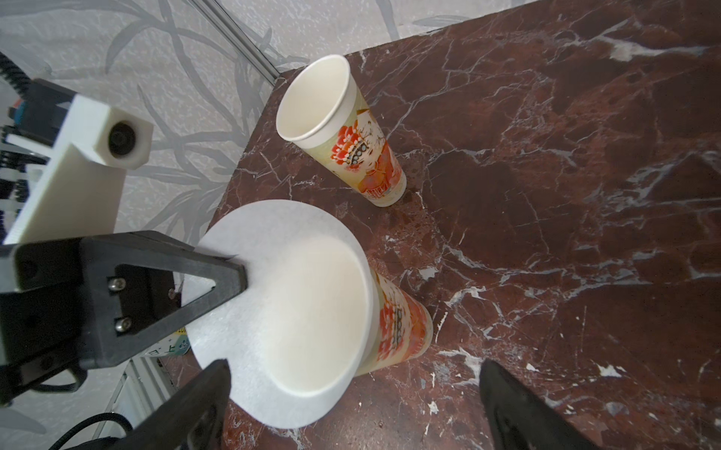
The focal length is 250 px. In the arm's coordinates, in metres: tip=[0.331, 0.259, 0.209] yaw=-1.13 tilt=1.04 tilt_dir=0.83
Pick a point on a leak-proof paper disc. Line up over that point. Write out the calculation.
Leak-proof paper disc: pixel (281, 273)
Where the gripper would land: (465, 365)
Gap right in the picture ≈ -0.062 m
Gap up in the picture ≈ 0.048 m
Picture right, in the arm's axes = (cos(yaw), sin(yaw)) = (cos(-1.13), sin(-1.13)) = (0.427, -0.904)
Picture up, in the arm's axes = (-sin(yaw), cos(yaw)) = (0.904, 0.427)
Move = gap right × picture right + gap up × picture up = -0.062 × (0.427, -0.904) + 0.048 × (0.904, 0.427) = (0.017, 0.077) m
Target = tip + move = (0.331, 0.259) + (0.017, 0.077) = (0.348, 0.336) m
Length of the move = √(0.017² + 0.077²) = 0.079 m
Already lined up (within 0.02 m)? 0.079 ≥ 0.02, so no
